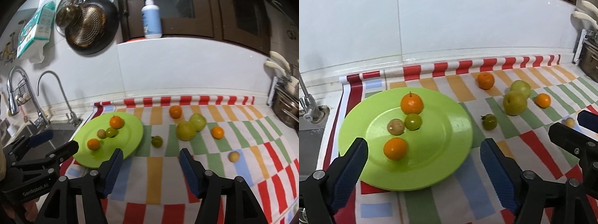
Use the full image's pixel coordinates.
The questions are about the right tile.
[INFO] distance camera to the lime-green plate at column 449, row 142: 26.0 cm
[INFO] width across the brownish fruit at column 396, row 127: 2.9 cm
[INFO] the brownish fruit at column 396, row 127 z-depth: 26.7 cm
